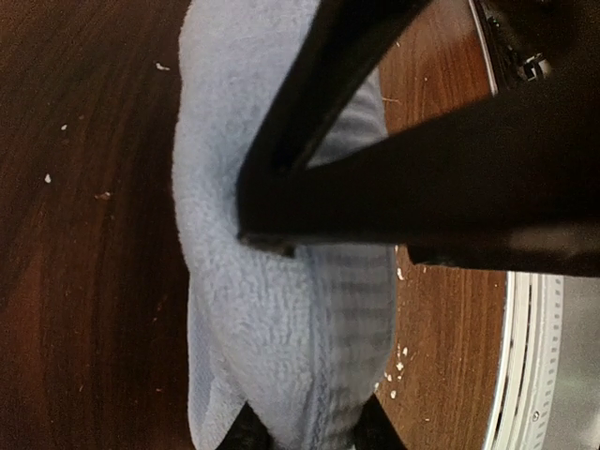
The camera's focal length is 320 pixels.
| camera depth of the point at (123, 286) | 9.8 centimetres |
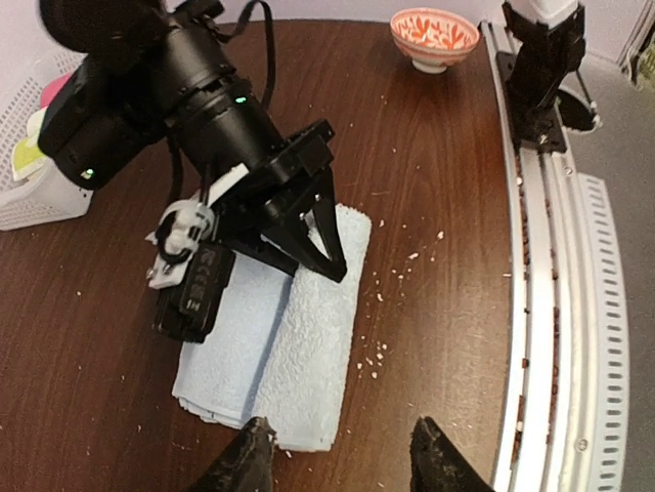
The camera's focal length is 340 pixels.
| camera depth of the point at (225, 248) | 16.8 centimetres |
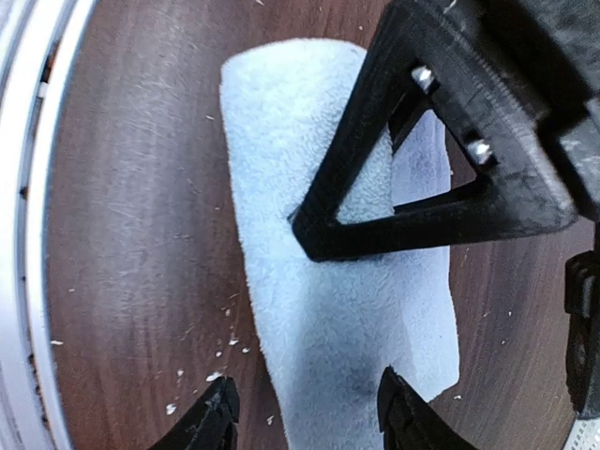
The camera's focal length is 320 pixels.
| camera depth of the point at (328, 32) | 13.7 centimetres |
